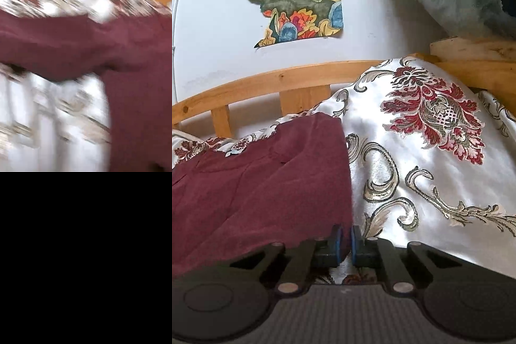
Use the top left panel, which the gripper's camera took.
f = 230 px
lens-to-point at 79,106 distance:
282 millimeters.
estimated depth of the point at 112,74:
318 millimeters.
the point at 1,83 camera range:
271 millimeters.
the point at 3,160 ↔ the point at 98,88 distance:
152 millimeters.
